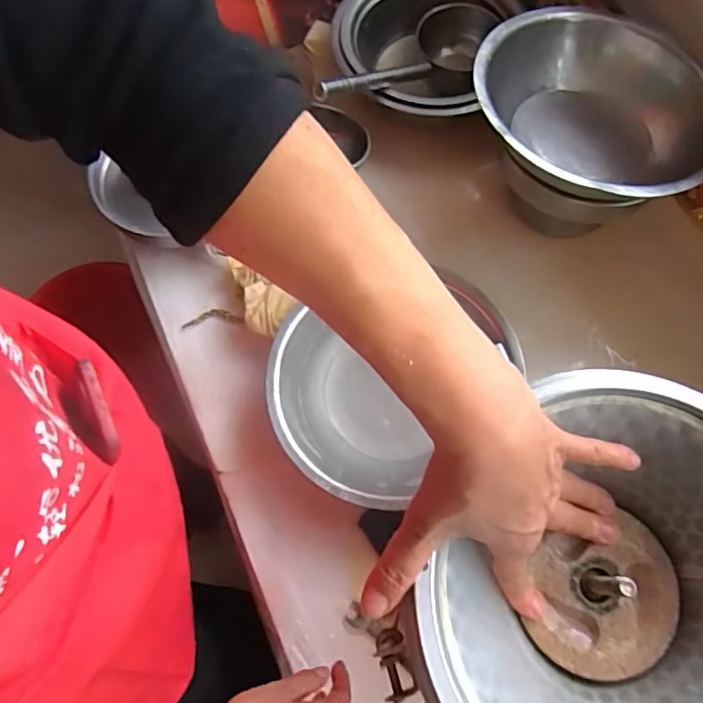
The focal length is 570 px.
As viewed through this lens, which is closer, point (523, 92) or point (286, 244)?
point (286, 244)

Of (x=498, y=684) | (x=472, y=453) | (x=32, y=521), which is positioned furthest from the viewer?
(x=32, y=521)

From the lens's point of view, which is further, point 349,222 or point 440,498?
point 440,498

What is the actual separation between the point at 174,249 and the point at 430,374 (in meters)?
0.70

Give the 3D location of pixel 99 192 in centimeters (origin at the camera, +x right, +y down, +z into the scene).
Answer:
(-35.1, -22.4, 81.9)

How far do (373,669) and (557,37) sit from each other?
2.736 ft

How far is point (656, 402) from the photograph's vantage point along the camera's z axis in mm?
328

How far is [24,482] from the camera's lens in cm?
32.0

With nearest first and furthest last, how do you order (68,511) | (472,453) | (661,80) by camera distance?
(472,453) < (68,511) < (661,80)

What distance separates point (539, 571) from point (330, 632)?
0.40m

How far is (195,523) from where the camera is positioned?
113.9 centimetres

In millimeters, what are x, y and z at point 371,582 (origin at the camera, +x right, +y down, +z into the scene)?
(11, 121, 305)

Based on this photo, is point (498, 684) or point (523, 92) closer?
point (498, 684)

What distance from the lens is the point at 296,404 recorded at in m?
0.72

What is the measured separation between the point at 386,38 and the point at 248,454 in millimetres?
731

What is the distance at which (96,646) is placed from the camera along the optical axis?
0.54 m

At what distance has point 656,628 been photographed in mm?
348

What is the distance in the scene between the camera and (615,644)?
0.35 meters

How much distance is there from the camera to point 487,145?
866mm

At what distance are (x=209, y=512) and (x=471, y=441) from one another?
0.99m

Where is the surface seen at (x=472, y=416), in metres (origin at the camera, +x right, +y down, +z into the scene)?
(0.052, 0.028, 0.242)

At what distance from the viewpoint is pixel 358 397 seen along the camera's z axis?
2.488 feet

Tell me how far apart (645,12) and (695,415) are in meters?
0.80
